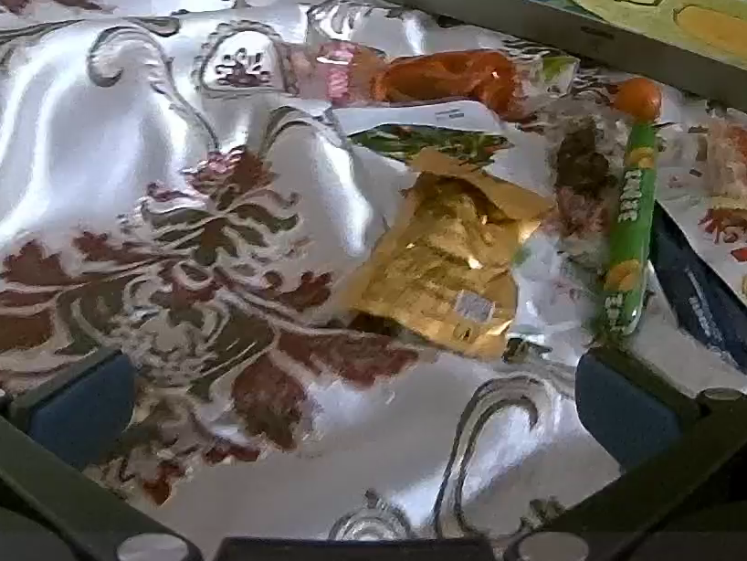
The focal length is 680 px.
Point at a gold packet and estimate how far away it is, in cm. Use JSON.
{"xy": [444, 264], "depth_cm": 25.9}
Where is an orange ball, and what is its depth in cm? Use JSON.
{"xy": [637, 100], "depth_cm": 40.6}
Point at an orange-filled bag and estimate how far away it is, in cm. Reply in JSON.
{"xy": [448, 81], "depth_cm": 37.4}
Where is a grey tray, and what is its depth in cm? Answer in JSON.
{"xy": [613, 40], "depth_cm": 44.6}
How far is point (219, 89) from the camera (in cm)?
33.8
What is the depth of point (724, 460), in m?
0.071
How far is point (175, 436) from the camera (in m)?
0.181
